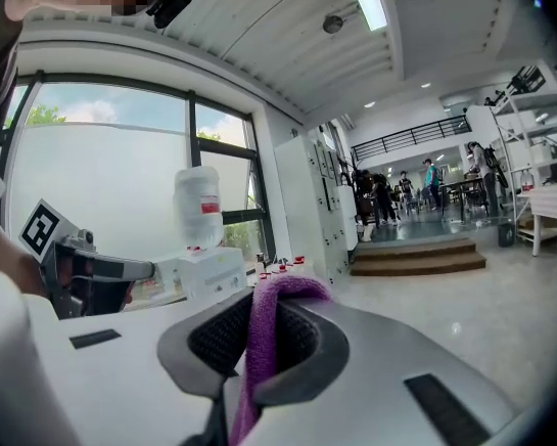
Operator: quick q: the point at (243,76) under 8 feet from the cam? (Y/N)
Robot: Y
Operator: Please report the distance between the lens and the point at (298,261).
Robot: 5.3 feet
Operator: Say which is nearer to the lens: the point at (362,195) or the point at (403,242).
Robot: The point at (403,242)
